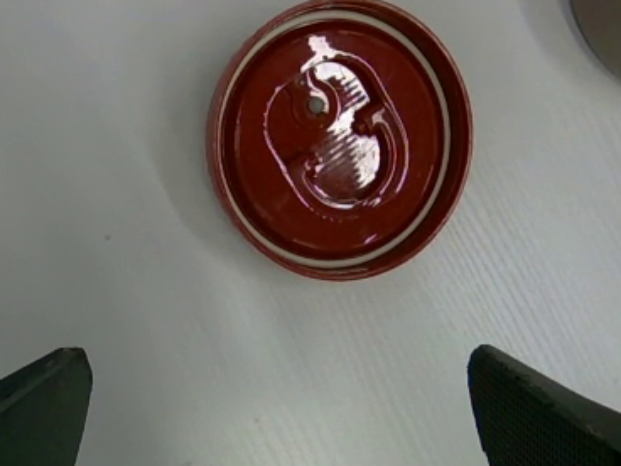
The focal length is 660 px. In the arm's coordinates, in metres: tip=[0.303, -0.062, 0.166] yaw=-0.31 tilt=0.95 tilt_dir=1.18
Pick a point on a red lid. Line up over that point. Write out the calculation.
Red lid: pixel (340, 132)
Where the gripper would land: (239, 346)
Error right in the image ≈ 0.042 m
Error up in the image ≈ 0.092 m
Image right, in the arm's axes = (cos(yaw), sin(yaw)) = (cos(-0.31), sin(-0.31)) = (0.952, -0.305)
Image up, in the arm's axes = (-sin(yaw), cos(yaw)) = (0.305, 0.952)
Move = error right * image right + error up * image up = 0.042 * (0.952, -0.305) + 0.092 * (0.305, 0.952) = (0.068, 0.075) m
Goal = tip + move = (0.303, -0.062) + (0.068, 0.075) = (0.371, 0.013) m
Length of the move = sqrt(0.068^2 + 0.075^2) = 0.101 m
Lined up before moving (within 0.02 m)? 0.101 >= 0.02, so no
